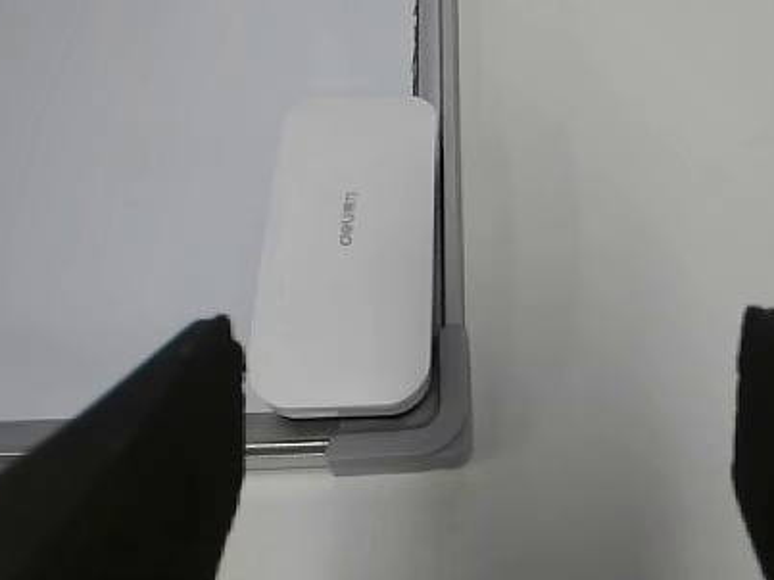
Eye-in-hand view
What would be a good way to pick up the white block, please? Grip it gently by its long sides.
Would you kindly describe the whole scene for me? A board with a pale surface and a grey frame lies against a plain, light background. A white rounded block with a small printed logo sits on the board, close to its corner. Dark gripper fingers reach in from the left and right edges of the view.
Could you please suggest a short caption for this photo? A white rounded block rests in the corner of a grey-framed board, seen between dark gripper fingers.
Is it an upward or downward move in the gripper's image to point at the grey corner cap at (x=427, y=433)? down
